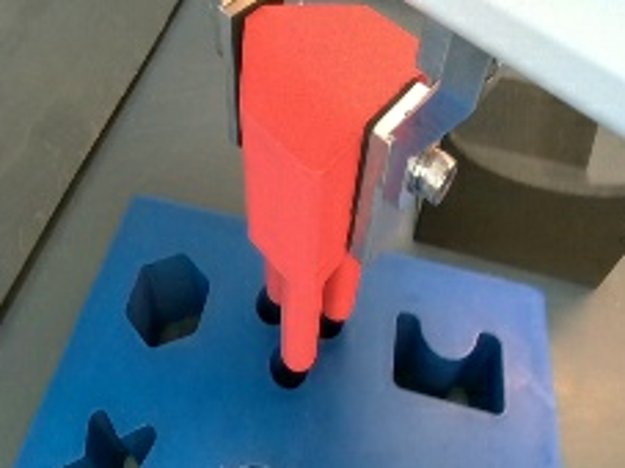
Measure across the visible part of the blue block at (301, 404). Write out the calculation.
Physical span: about 23.2 cm
Opposite edges: (45, 404), (554, 404)
Span in pixels = 554 - 45 = 509 px
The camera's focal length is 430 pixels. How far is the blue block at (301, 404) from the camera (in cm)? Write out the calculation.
Depth = focal length * physical span / span in pixels = 430 * 23.2 / 509 = 19.6 cm
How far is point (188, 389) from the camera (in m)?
0.20
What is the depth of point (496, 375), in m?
0.21
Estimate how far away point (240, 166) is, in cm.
33.1
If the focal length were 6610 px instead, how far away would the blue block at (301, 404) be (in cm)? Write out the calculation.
Depth = focal length * physical span / span in pixels = 6610 * 23.2 / 509 = 301.3 cm
